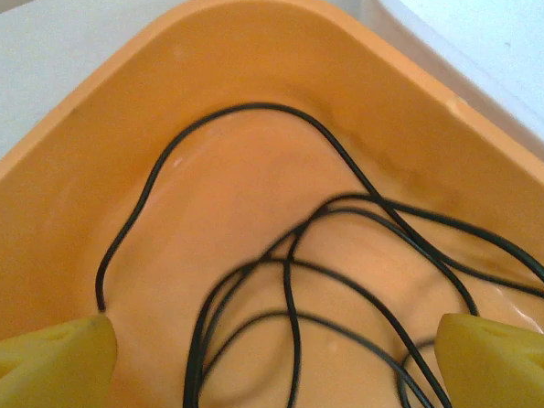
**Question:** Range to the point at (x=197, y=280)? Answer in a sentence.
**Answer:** From where the picture was taken, the point at (x=197, y=280) is about 16.1 centimetres away.

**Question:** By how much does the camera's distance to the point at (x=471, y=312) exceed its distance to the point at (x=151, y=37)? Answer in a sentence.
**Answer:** Taking the point at (x=151, y=37) as the reference, the point at (x=471, y=312) is farther away by 3.3 centimetres.

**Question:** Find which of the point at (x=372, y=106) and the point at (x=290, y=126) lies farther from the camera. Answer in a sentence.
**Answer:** Comparing the point at (x=372, y=106) with the point at (x=290, y=126), the object at greater depth is the point at (x=290, y=126).

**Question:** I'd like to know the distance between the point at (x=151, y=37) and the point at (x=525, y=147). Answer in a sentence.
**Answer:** A string stretched from the point at (x=151, y=37) to the point at (x=525, y=147) would measure 11.9 centimetres.

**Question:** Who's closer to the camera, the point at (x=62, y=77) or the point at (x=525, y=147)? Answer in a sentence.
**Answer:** Comparing how far the point at (x=62, y=77) and the point at (x=525, y=147) are from the camera, the nearer is the point at (x=525, y=147).

